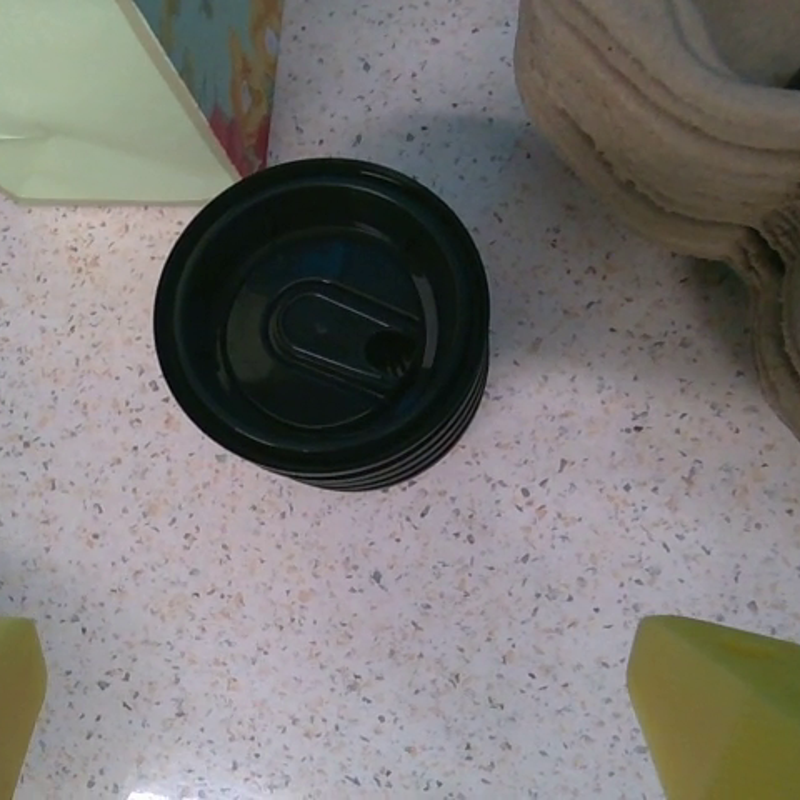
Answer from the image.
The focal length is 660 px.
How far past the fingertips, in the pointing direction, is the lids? Around 121 mm forward.
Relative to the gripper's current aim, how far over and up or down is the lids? Move 2 mm to the left and 8 mm up.
